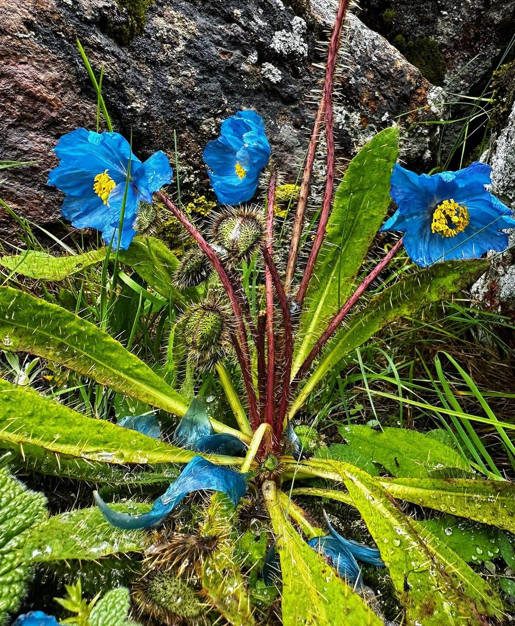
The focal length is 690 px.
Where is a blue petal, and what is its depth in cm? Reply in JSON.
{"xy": [179, 490], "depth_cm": 27.7}
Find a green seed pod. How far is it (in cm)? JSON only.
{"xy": [206, 333], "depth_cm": 31.5}
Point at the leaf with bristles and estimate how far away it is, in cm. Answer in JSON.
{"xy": [348, 236], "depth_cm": 39.1}
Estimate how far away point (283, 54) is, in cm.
50.2
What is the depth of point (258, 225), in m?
0.32
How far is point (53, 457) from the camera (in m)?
0.29
